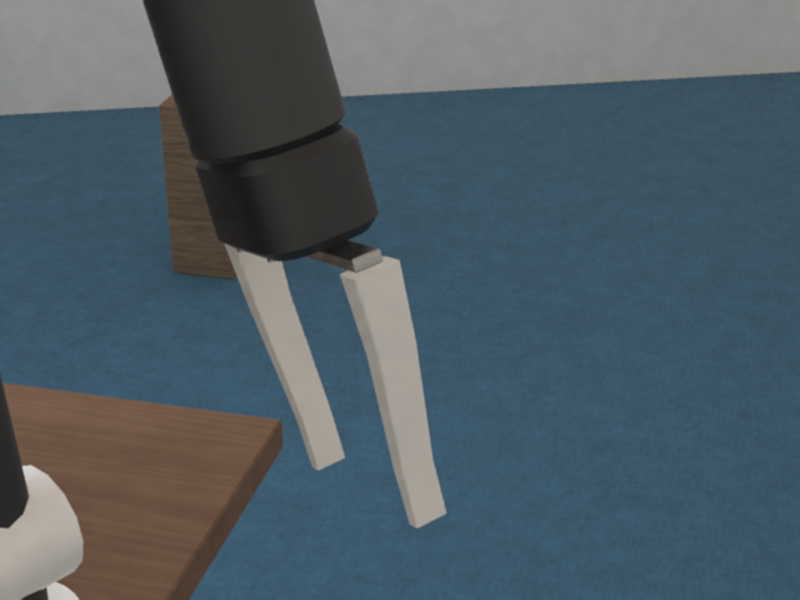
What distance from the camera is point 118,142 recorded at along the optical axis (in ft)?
12.585

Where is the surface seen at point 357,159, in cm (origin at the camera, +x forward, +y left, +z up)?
(65.5, 1.8, 5.8)

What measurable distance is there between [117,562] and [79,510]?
78mm

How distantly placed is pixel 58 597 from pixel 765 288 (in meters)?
2.254

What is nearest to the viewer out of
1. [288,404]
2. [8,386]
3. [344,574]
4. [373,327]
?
[373,327]

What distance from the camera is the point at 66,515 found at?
1.017 meters

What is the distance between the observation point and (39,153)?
12.394 feet

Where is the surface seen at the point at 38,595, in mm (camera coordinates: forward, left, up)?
(1027, 236, -193)

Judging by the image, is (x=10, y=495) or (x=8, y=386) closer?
(x=10, y=495)

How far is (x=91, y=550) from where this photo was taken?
1175 mm

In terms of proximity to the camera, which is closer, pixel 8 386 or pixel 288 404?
pixel 8 386

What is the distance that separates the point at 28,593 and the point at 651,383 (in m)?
1.891

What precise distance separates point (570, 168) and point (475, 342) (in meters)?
0.873

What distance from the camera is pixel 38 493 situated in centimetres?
101.5

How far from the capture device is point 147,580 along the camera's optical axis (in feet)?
3.745

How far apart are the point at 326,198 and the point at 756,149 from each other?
10.631 ft

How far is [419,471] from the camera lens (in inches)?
26.41

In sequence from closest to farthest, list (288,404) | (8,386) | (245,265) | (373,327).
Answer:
(373,327) < (245,265) < (8,386) < (288,404)

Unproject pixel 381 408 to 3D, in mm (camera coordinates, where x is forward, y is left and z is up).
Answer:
(658, 8, -45)

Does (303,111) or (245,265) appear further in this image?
(245,265)

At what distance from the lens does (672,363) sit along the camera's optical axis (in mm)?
2839

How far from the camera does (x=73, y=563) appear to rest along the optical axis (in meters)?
1.030

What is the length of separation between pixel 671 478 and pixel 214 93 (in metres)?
1.975
